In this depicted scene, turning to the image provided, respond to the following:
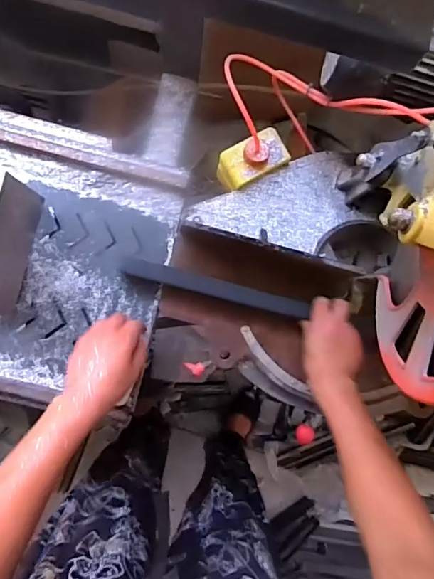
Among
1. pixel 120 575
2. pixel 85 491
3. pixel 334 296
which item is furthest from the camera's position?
pixel 85 491

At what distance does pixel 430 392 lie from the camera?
1.292ft

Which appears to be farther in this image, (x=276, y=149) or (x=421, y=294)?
(x=276, y=149)

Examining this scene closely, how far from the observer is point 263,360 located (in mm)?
707

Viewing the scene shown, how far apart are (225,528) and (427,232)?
0.587m

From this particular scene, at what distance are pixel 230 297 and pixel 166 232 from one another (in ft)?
0.469

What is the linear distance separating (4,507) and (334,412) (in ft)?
1.243

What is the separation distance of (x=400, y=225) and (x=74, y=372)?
1.249ft

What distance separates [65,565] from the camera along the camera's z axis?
578mm

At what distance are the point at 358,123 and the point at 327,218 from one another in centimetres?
81.7

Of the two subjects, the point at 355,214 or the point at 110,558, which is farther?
the point at 355,214

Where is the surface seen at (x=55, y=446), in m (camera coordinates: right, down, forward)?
(-0.158, 0.153, 0.441)

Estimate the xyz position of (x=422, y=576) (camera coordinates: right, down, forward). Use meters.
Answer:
(0.187, 0.261, 0.409)

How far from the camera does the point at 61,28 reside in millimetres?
1309

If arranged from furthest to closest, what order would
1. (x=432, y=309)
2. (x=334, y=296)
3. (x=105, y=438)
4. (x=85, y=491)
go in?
1. (x=105, y=438)
2. (x=85, y=491)
3. (x=334, y=296)
4. (x=432, y=309)

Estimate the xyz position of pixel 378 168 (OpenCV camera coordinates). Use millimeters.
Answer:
(200, -150, 560)

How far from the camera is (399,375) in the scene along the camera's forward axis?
1.509 feet

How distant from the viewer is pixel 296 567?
1.386 meters

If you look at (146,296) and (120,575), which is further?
(146,296)

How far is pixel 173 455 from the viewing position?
1311mm

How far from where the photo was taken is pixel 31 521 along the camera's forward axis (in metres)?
0.417

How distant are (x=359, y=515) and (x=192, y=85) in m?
0.677

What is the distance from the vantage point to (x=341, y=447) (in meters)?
0.543
